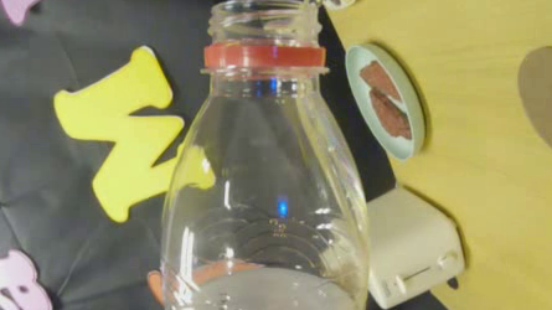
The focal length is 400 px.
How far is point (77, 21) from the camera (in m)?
0.76
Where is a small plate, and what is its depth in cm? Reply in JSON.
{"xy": [366, 52], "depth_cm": 51.2}
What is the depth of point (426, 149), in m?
0.51
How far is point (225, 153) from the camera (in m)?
0.09
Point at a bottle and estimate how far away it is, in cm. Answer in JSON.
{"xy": [267, 226], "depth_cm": 9.0}
